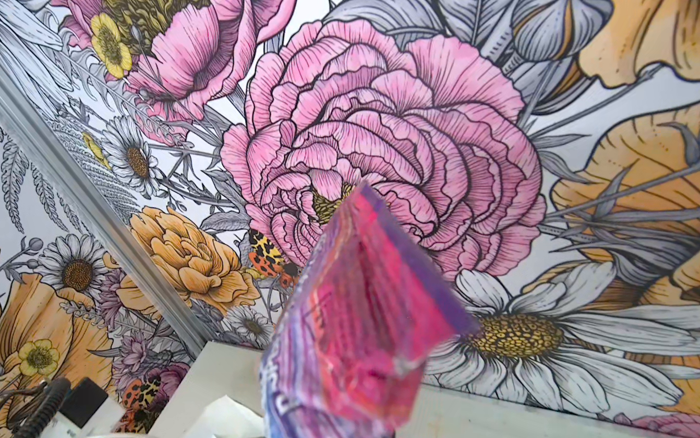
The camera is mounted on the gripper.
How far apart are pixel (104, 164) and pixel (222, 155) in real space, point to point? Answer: about 24.5 cm
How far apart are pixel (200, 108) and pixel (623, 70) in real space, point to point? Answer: about 36.3 cm
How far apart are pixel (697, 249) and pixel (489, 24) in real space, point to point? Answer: about 23.1 cm
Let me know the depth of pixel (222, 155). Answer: about 42.0 cm
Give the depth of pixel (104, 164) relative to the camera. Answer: about 50.4 cm
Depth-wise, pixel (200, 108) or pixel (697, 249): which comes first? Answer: pixel (697, 249)
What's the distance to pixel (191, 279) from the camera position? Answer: about 63.0 cm
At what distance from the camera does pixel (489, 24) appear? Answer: about 27.9 cm
